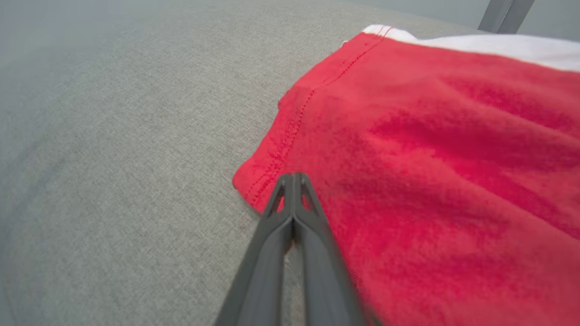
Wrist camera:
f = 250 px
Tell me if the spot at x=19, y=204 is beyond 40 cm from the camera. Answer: no
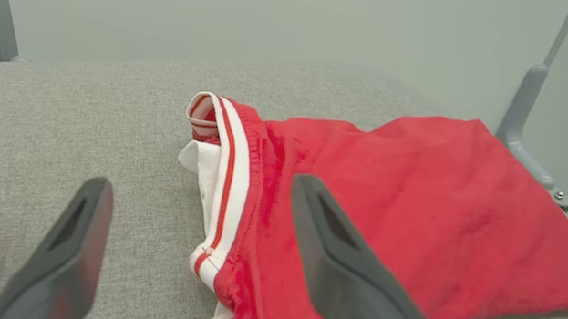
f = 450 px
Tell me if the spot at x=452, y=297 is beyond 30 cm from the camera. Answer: no
